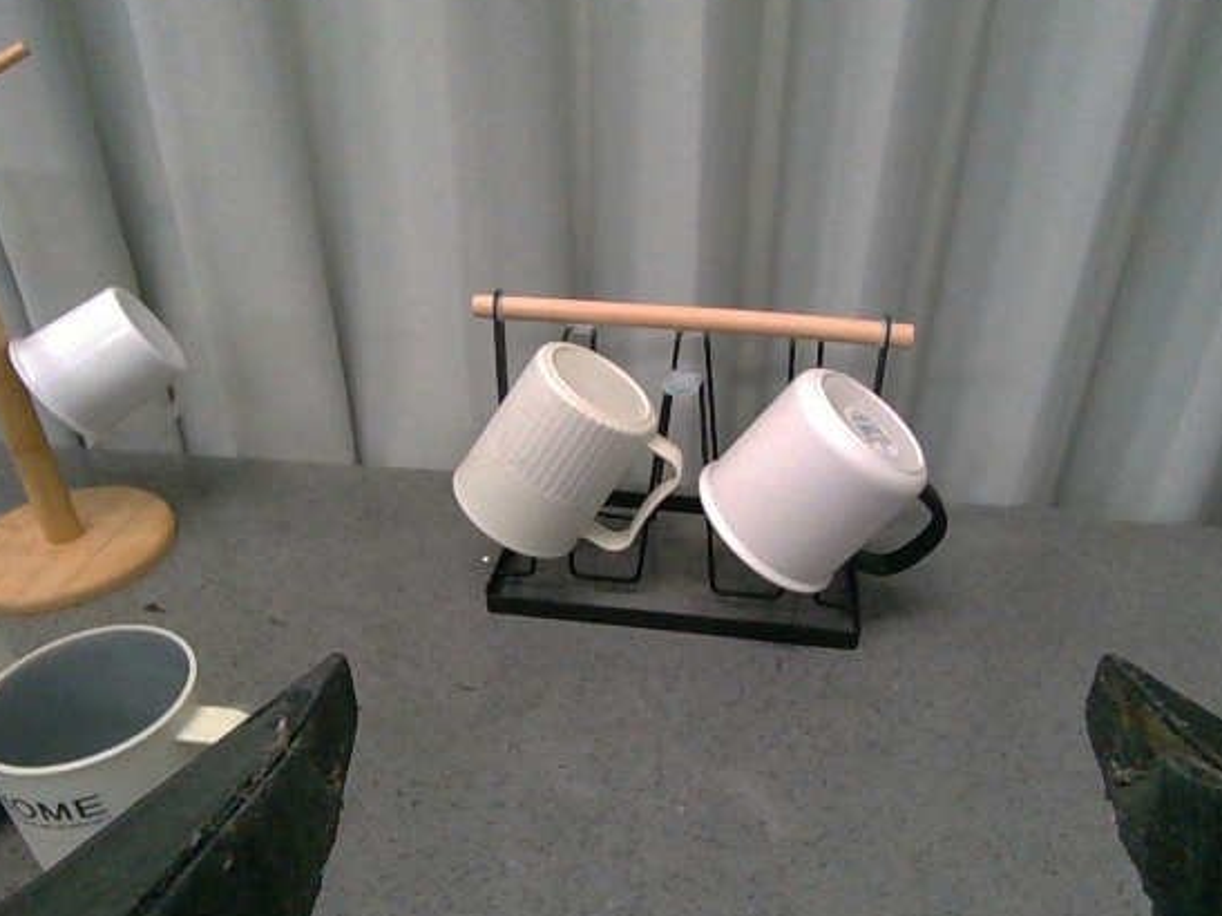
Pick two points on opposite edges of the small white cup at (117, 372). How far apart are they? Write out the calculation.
Physical size ≈ 8.4 cm
Edge pixels: (48, 412), (174, 340)
Size in the image = √((174 - 48)² + (412 - 340)²) = 145 px
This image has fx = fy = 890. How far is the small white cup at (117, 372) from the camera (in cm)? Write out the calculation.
Depth = focal length · physical size / size in the image = 890 · 8.4 / 145 = 51.6 cm
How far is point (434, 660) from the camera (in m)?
0.51
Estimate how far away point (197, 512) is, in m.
0.64
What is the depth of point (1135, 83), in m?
0.52
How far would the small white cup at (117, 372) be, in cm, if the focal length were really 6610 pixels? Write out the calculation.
Depth = focal length · physical size / size in the image = 6610 · 8.4 / 145 = 382.9 cm
